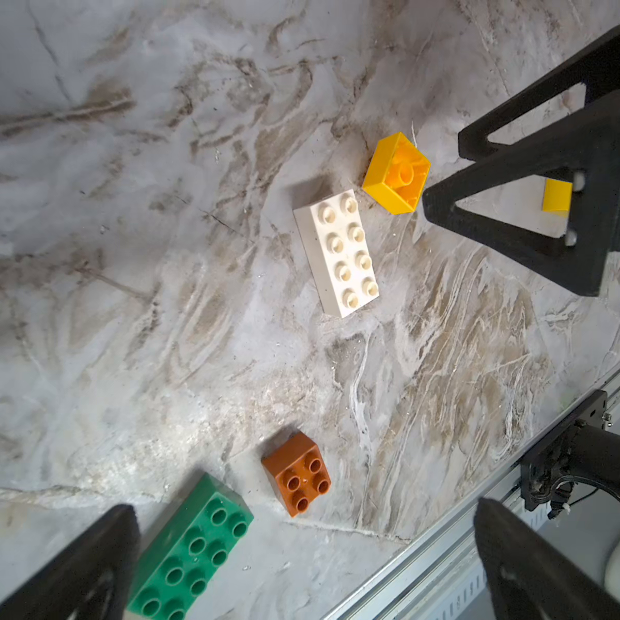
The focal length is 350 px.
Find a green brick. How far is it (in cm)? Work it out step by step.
Position in the image: (183, 558)
Edge pixels: (158, 534), (213, 575)
Span in pixels = √((213 - 158)² + (575 - 534)²) = 69 px
Physical span ≈ 3.6 cm
Depth = focal length · physical span / span in pixels = 350 · 3.6 / 69 = 18.3 cm
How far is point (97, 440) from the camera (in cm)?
16.8
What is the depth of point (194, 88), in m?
0.17
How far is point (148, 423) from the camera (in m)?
0.18
